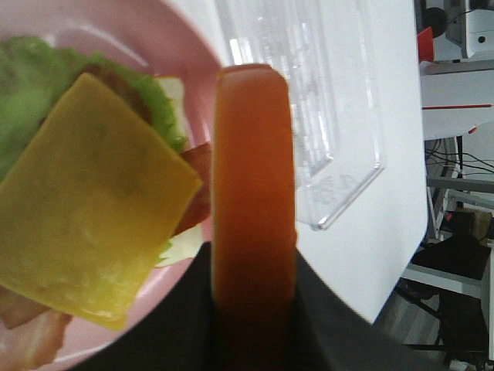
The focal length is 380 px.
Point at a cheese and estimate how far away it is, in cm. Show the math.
Pixel: (96, 192)
Edges: (38, 300), (138, 116)
Apparent span = √((138 − 38)² + (300 − 116)²) = 209 px
Actual span ≈ 8.9 cm
Depth = focal length × actual span / apparent span = 380 × 8.9 / 209 = 16.2 cm
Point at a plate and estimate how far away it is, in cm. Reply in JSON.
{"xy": [143, 35], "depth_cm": 20.3}
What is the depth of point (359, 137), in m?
0.40
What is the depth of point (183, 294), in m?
0.09
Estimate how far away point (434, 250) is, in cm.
225.4
